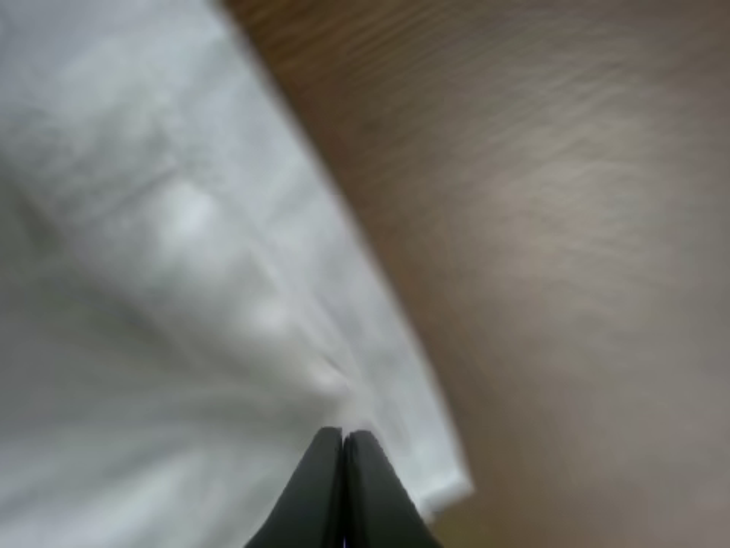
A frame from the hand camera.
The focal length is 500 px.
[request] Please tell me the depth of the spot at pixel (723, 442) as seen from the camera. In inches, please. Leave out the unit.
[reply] 6.2
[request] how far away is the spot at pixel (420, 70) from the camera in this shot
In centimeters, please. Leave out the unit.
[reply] 7.9
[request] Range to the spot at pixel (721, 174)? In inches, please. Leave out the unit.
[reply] 4.1
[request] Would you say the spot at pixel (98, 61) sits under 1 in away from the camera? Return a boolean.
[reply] false
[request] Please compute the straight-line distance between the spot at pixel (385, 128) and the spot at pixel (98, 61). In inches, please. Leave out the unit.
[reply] 1.7
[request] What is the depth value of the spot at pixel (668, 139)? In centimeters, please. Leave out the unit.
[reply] 9.7
